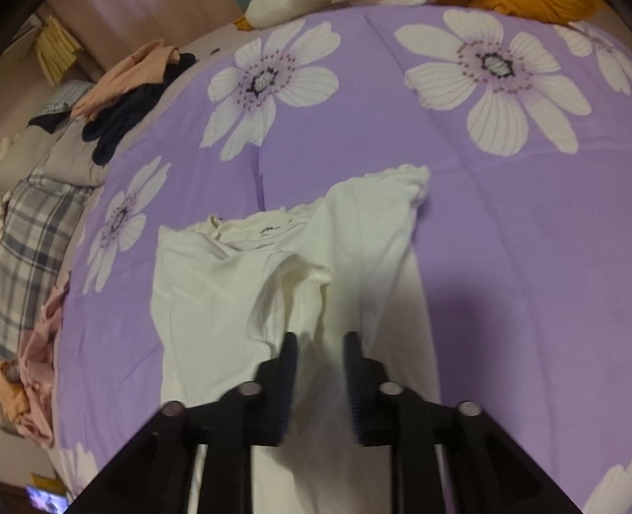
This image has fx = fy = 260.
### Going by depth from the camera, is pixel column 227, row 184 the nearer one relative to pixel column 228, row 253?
no

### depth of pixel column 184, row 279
179 mm

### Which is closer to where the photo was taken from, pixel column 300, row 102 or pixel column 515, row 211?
pixel column 515, row 211

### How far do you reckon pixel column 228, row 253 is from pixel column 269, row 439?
139 mm

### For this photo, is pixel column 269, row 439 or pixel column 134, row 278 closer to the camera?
pixel column 269, row 439

